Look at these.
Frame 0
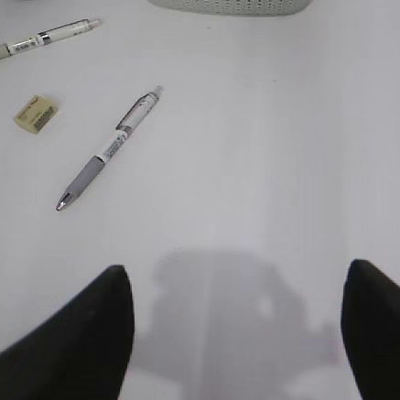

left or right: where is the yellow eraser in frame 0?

left

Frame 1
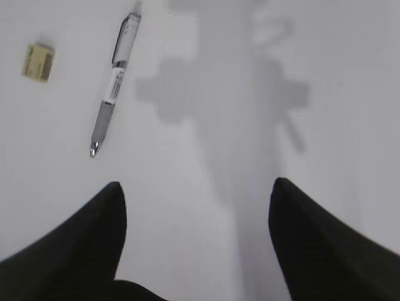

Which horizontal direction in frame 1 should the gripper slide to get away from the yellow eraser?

right

